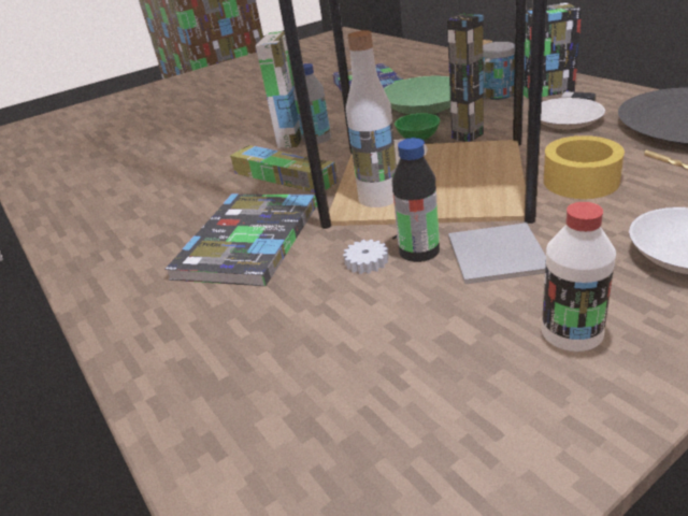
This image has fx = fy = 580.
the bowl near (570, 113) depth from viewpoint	102.0 cm
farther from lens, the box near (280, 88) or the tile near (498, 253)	The box
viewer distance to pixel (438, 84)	118.6 cm
